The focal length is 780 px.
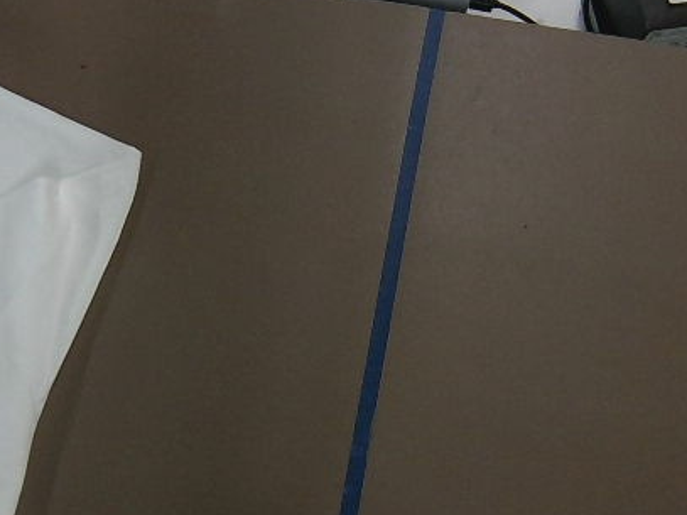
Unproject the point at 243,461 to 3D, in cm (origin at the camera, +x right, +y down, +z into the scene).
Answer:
(-5.6, 11.5, 43.5)

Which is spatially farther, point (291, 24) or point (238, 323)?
point (291, 24)

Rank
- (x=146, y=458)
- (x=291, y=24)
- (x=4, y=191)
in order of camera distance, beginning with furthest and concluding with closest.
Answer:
(x=291, y=24), (x=4, y=191), (x=146, y=458)

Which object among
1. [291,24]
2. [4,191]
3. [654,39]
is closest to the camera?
[4,191]

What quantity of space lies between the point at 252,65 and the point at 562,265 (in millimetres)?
229

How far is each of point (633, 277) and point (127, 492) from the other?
0.32 meters

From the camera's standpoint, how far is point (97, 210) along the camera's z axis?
46.8 cm

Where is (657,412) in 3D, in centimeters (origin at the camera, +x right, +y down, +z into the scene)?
(17.8, 8.9, 45.3)

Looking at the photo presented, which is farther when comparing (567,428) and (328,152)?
(328,152)

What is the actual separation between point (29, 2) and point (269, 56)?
162 millimetres

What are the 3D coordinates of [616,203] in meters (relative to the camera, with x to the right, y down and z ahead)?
(0.165, -0.033, 0.484)

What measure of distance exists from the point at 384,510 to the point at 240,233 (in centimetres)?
18.0

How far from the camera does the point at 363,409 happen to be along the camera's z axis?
0.45 m

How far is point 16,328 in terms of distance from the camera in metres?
0.45

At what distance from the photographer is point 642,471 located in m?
0.44

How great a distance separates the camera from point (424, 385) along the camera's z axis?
1.478 feet

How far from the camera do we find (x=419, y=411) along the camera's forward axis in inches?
17.58

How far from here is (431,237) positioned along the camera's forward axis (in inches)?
18.65

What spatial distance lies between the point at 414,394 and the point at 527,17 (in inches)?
12.99

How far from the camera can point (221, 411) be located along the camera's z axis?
44.1 centimetres

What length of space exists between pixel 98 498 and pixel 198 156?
0.690 feet

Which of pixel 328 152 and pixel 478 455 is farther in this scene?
pixel 328 152

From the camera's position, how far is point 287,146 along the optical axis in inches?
19.09
